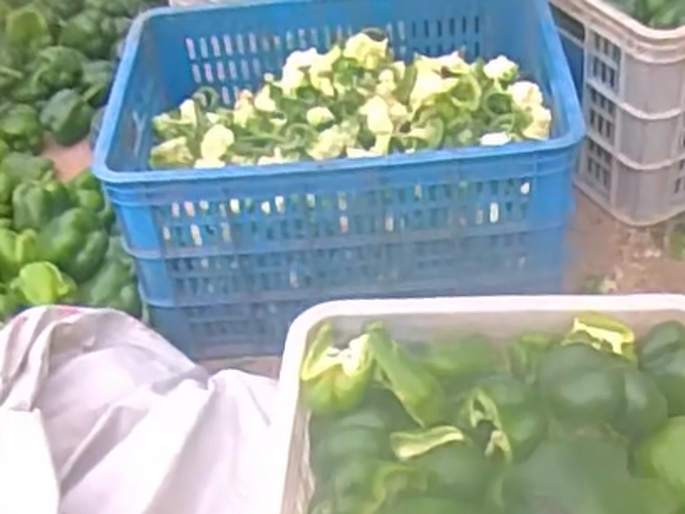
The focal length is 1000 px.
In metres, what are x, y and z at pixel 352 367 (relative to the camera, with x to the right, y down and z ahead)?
(0.008, 0.085, 0.767)

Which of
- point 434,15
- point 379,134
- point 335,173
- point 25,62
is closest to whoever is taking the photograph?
point 335,173

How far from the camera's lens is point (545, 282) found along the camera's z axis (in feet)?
3.71

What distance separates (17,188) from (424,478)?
783 mm

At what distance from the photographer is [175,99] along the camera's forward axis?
129.9 cm

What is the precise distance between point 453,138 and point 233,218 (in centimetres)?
26.5

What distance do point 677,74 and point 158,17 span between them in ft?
2.11

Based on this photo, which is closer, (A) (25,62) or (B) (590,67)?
(B) (590,67)

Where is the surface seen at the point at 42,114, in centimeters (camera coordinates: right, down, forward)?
(-47.0, -22.3, 158.2)

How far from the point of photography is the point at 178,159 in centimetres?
121.6

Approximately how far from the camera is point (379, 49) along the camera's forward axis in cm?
123.3

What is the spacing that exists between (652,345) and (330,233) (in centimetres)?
40.7

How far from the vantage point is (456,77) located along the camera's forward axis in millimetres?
1205

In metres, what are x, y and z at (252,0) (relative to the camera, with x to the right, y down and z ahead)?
(-0.119, -0.338, 1.326)

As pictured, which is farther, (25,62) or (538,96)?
(25,62)

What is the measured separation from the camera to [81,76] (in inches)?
64.02

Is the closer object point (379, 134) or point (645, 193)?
point (379, 134)

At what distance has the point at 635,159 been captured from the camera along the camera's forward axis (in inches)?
49.70

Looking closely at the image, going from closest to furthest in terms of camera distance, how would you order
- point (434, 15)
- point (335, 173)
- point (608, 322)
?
1. point (608, 322)
2. point (335, 173)
3. point (434, 15)

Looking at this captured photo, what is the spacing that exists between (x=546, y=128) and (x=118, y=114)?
49.7 centimetres

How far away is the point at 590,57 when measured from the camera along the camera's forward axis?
4.068 feet

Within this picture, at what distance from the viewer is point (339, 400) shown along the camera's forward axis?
0.76m

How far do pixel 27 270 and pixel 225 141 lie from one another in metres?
0.27
